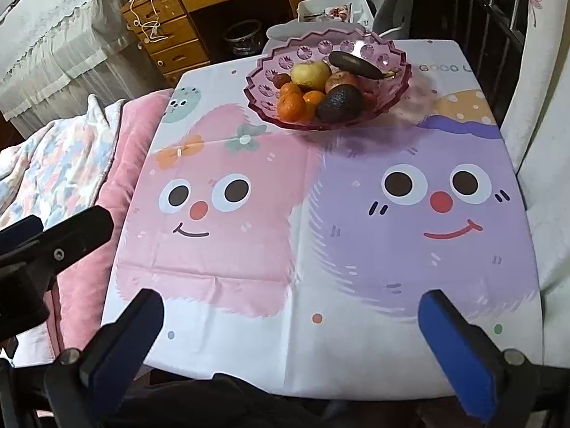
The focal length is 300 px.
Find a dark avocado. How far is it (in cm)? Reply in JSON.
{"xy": [343, 104], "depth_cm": 41.2}
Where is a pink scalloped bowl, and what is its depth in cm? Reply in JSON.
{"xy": [313, 46], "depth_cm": 53.7}
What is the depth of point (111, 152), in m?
0.83
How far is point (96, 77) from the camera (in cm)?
138.6
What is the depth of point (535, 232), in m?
0.31
